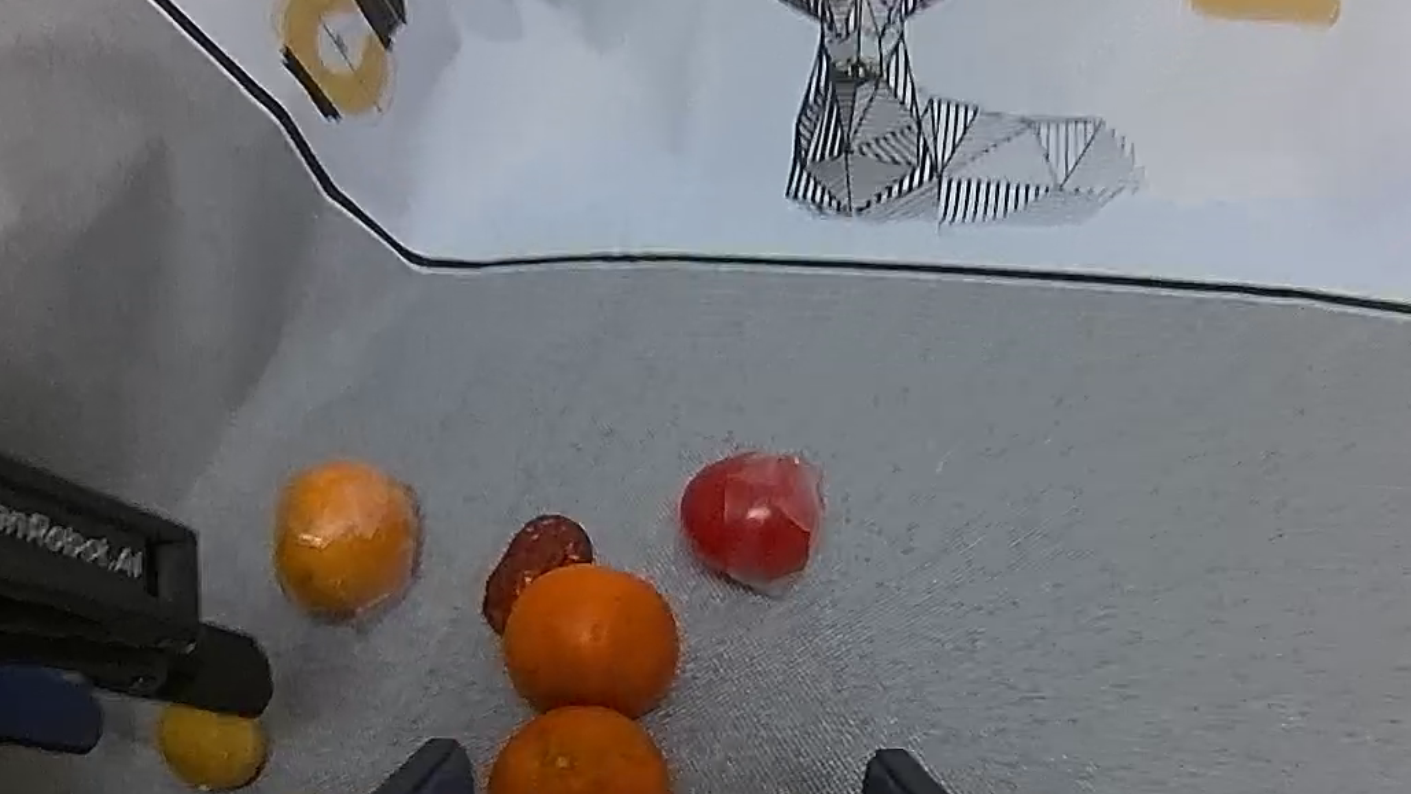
If the wrapped orange-yellow fruit at (x=342, y=536) started tipping sideways toward the red tomato at (x=752, y=518), which side of the wrapped orange-yellow fruit at (x=342, y=536), right or left as the camera sees it, would need a brace? -> right
Zoomed in at the bottom of this image and scrolling up, which of the wrapped orange-yellow fruit at (x=342, y=536) or the small yellow fruit at (x=212, y=745) comes into view first? -> the small yellow fruit
A gripper sweeps horizontally across the image from the right edge to the left edge. Which does it pass first, the wrapped orange-yellow fruit at (x=342, y=536) or the red tomato at (x=752, y=518)? -> the red tomato
Was the camera aimed too far left to have the small yellow fruit at (x=212, y=745) centred? -> no
